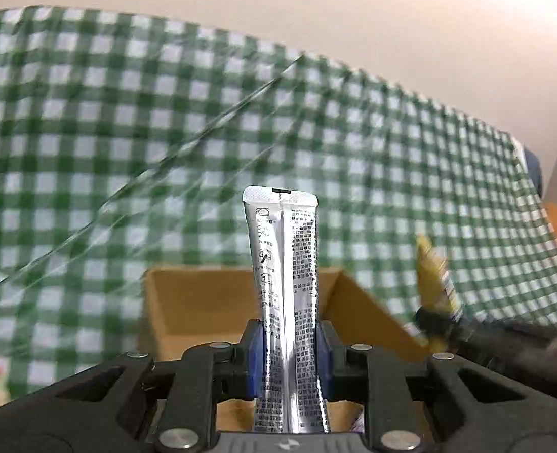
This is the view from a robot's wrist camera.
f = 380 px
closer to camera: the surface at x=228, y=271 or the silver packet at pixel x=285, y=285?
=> Should be the silver packet at pixel x=285, y=285.
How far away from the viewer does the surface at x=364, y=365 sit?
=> Its depth is about 9.6 cm.
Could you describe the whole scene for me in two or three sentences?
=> In the foreground, a black gripper grasps a shiny silver packet with small dark print, and an open brown cardboard box sits just behind it. On the right, a blurry yellow object appears above another dark mechanical part. A green and white checked cloth covers most of the background, with a plain pale wall above it.
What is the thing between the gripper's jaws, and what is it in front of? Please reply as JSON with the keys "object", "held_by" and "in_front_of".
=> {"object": "silver packet", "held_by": "black gripper", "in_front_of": "open cardboard box"}
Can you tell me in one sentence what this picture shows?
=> A black gripper holds up a silver printed packet in front of an open cardboard box, with a green and white checked cloth hanging behind.
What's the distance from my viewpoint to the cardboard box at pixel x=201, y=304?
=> 46.9 cm or so.
